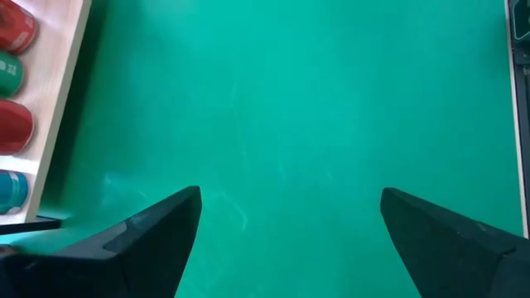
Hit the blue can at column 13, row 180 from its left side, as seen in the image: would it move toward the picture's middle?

Yes.

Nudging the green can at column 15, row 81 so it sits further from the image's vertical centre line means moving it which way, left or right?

Left.

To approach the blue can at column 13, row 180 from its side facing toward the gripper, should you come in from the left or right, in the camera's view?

Right.

